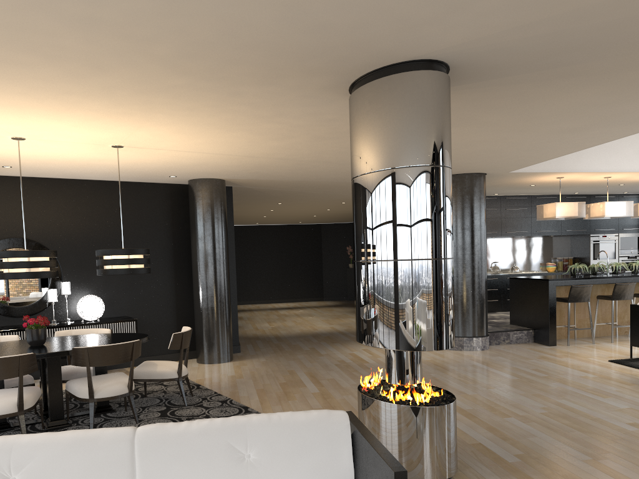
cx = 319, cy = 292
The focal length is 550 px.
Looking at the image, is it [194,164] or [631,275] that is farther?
[631,275]

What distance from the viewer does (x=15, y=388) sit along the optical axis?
16.1 feet

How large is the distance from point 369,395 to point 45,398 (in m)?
3.53

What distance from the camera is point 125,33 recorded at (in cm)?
292

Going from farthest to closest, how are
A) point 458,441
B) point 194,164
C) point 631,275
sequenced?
point 631,275, point 194,164, point 458,441

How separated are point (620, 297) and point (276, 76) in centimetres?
745

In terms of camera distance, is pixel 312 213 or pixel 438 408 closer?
pixel 438 408

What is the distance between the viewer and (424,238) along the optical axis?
3511 millimetres

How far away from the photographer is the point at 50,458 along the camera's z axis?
2.29m

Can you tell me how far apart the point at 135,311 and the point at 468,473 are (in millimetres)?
5862

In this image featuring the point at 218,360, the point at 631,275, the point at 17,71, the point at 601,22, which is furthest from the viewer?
the point at 631,275

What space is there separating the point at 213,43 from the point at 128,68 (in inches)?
27.1

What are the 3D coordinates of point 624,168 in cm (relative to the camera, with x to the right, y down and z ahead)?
(490, -199, 883)

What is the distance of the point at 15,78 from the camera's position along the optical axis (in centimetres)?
355

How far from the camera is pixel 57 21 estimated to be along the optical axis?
2.74 m

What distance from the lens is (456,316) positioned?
8.60 meters

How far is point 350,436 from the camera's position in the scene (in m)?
2.55

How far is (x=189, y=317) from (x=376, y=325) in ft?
17.9

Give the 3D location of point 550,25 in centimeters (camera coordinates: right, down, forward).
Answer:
(125, -145, 300)

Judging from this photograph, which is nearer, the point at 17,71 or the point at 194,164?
the point at 17,71

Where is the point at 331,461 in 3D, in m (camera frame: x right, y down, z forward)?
(0.06, 0.77, 2.50)

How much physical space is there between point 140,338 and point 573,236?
1074 cm

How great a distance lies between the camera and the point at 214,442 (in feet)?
7.95
